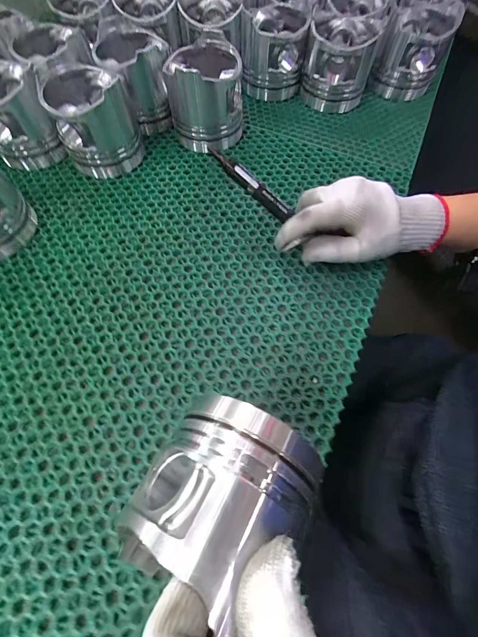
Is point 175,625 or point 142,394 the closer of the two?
point 175,625

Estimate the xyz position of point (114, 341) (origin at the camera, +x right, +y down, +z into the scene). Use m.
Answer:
(-0.115, 0.021, 0.272)

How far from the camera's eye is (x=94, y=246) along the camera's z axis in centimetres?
31.9

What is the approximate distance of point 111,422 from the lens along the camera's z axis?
0.24 metres

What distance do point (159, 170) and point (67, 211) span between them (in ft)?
0.39

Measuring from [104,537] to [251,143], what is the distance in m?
0.44

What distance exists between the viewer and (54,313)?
0.932 feet

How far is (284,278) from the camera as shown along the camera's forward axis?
30.3cm

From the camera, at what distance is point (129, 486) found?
0.22 m

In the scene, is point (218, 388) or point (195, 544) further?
point (218, 388)

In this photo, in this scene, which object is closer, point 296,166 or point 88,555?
point 88,555

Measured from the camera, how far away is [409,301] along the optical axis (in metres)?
0.74

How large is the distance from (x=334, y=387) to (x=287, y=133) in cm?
34.8

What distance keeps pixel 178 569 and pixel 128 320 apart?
0.21 m

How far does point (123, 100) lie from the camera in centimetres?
32.2

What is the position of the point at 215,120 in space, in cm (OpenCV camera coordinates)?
(-2.8, -23.9, 35.6)

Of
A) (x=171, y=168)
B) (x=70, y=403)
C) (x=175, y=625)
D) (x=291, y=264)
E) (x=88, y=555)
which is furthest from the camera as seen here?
(x=171, y=168)

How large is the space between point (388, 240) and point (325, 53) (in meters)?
0.28

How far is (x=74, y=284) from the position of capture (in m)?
0.30

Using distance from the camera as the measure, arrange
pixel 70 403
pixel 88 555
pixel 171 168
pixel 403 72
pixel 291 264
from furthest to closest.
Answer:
pixel 403 72, pixel 171 168, pixel 291 264, pixel 70 403, pixel 88 555

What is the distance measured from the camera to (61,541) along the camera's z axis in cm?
20.9

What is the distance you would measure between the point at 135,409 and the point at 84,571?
0.356 ft

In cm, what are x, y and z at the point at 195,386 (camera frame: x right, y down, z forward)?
(-3.8, 5.9, 25.7)
